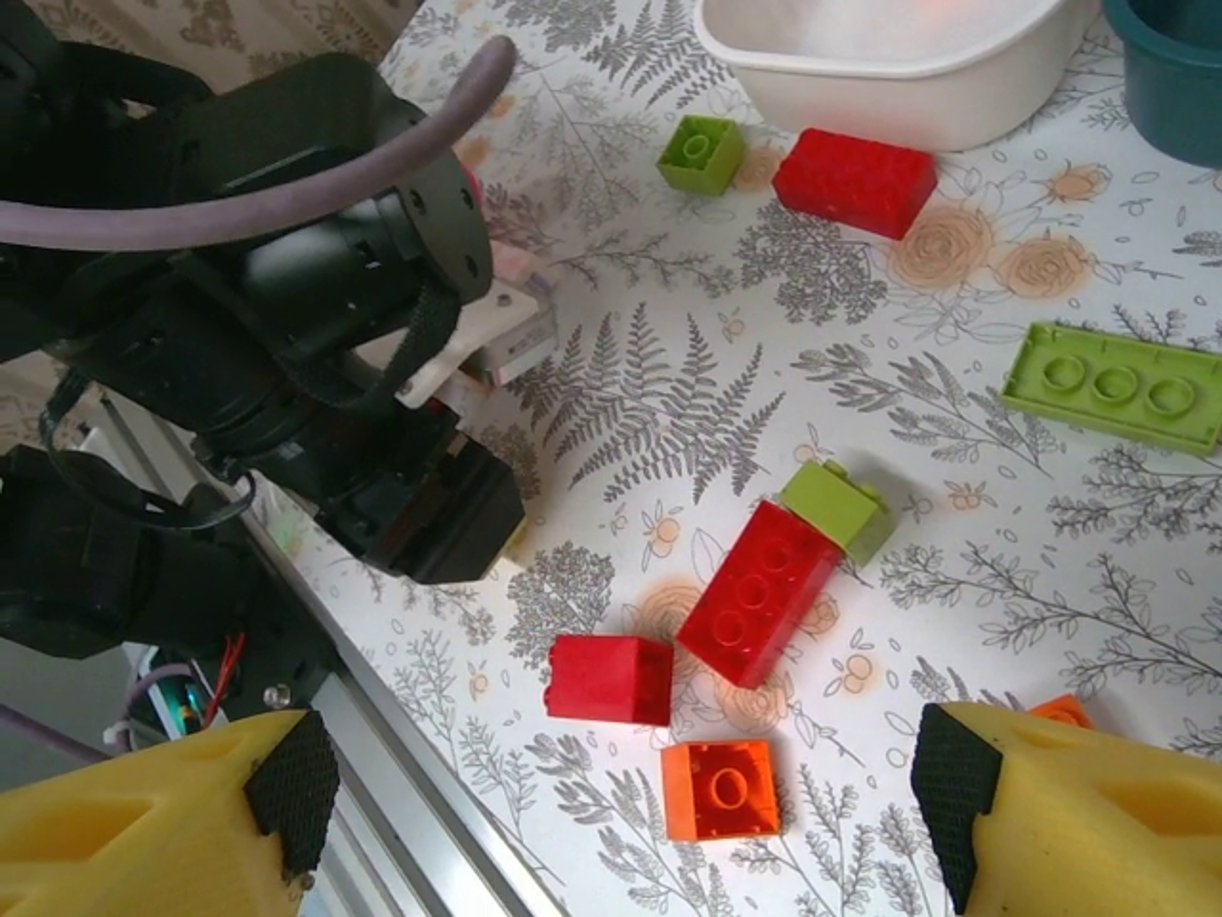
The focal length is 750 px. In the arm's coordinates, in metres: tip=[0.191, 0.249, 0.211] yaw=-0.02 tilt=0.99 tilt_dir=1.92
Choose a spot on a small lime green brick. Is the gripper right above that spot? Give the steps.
Small lime green brick: at (846, 511)
Going straight down, the gripper lands at: (905, 785)
Error right in the picture ~ 0.001 m
Error up in the picture ~ 0.088 m
Picture right, in the arm's axes = (cos(yaw), sin(yaw)) = (cos(-0.02), sin(-0.02)) = (1.000, -0.020)
Picture up, in the arm's axes = (-sin(yaw), cos(yaw)) = (0.020, 1.000)
Move = error right * picture right + error up * picture up = 0.001 * (1.000, -0.020) + 0.088 * (0.020, 1.000) = (0.003, 0.088) m
Target = tip + move = (0.191, 0.249) + (0.003, 0.088) = (0.194, 0.337) m
Distance to move = sqrt(0.003**2 + 0.088**2) = 0.088 m
Lined up (within 0.02 m)? 0.088 >= 0.02, so no
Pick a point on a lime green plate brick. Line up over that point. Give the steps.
Lime green plate brick: at (1135, 390)
Going straight down, the gripper lands at: (905, 785)
Error right in the picture ~ 0.098 m
Error up in the picture ~ 0.117 m
Picture right, in the arm's axes = (cos(yaw), sin(yaw)) = (cos(-0.02), sin(-0.02)) = (1.000, -0.020)
Picture up, in the arm's axes = (-sin(yaw), cos(yaw)) = (0.020, 1.000)
Move = error right * picture right + error up * picture up = 0.098 * (1.000, -0.020) + 0.117 * (0.020, 1.000) = (0.100, 0.115) m
Target = tip + move = (0.191, 0.249) + (0.100, 0.115) = (0.291, 0.364) m
Distance to move = sqrt(0.100**2 + 0.115**2) = 0.152 m
Lined up before moving (within 0.02 m)? 0.152 >= 0.02, so no
